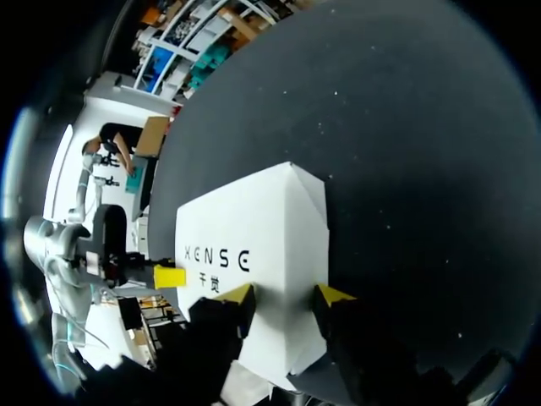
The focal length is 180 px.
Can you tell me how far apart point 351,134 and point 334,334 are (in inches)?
5.27

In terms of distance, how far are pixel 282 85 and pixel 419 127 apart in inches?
6.66

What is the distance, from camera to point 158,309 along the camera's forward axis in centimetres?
180.1

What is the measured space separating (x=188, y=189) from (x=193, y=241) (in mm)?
174

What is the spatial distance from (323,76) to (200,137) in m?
0.271

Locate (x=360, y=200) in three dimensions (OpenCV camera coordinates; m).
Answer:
(0.053, -0.012, 0.114)

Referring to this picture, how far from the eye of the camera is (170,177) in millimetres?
419

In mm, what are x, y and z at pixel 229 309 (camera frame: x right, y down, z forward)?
(-24, 42, 71)

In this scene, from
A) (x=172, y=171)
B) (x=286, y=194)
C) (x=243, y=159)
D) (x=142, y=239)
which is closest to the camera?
(x=286, y=194)

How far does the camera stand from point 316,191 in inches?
4.77

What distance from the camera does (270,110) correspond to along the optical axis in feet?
0.603

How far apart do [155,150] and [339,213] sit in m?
1.345

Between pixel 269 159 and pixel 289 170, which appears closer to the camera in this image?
pixel 289 170

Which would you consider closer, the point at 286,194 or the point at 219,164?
the point at 286,194

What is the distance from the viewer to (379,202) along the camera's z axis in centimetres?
10.5

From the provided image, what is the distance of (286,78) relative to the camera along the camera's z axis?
6.96 inches

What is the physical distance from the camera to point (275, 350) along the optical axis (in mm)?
90

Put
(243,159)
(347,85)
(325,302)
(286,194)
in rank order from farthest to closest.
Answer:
(243,159)
(347,85)
(286,194)
(325,302)

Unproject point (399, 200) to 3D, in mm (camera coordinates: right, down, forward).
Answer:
(75, -10, 96)

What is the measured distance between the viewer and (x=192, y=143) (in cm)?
33.8

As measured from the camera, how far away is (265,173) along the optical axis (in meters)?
0.113

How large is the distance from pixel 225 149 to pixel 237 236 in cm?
16.4

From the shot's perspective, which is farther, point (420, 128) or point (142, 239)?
point (142, 239)
